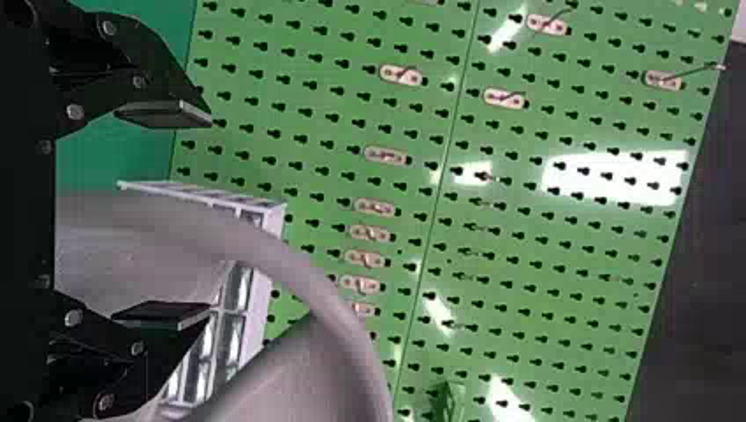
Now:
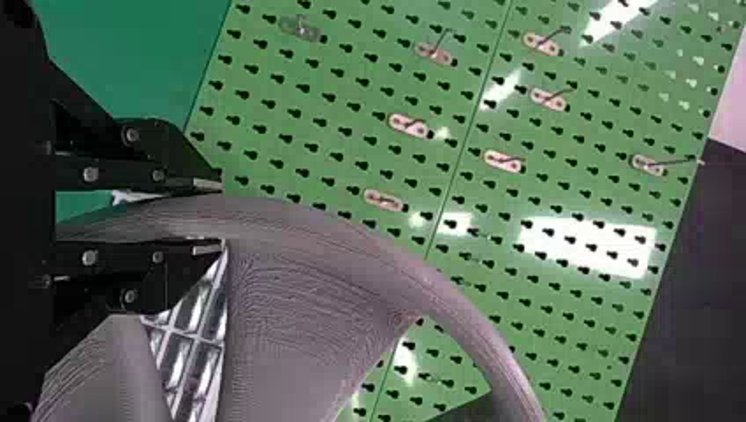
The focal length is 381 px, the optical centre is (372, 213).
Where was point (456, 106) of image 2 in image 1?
[448, 47]
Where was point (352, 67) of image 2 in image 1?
[336, 23]
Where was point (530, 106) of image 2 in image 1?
[528, 35]
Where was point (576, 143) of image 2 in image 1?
[581, 67]
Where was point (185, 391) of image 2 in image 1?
[218, 359]
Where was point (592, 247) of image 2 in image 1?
[607, 175]
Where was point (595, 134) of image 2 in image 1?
[602, 55]
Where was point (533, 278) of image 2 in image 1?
[549, 215]
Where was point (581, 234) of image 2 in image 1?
[595, 164]
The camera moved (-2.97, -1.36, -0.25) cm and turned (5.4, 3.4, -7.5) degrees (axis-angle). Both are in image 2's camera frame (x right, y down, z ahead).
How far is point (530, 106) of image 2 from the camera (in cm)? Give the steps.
Same point in image 1: (528, 35)
Lens distortion: small
With the camera's turn undone = (528, 35) rotated by (-5.4, -3.4, 7.5) degrees = (515, 99)
Disparity in x = 515 - 530 = -15 px
Pixels from centre = 515 - 372 = 143 px
Depth = (focal length * move right - pixels from centre * move ahead) / disparity = (381 * (-2.97) - 143 * (-0.25)) / (-15) = (-1131.57 - (-35.75)) / (-15) = -1095.82 / (-15) = 73.1 cm
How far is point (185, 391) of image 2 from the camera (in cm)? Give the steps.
Same point in image 1: (218, 359)
Lens distortion: small
With the camera's turn undone = (218, 359) rotated by (-5.4, -3.4, 7.5) degrees = (163, 382)
Disparity in x = 163 - 185 = -22 px
Pixels from centre = 163 - 372 = -209 px
Depth = (focal length * move right - pixels from centre * move ahead) / disparity = (381 * (-2.97) - (-209) * (-0.25)) / (-22) = (-1131.57 - 52.25) / (-22) = -1183.82 / (-22) = 53.8 cm
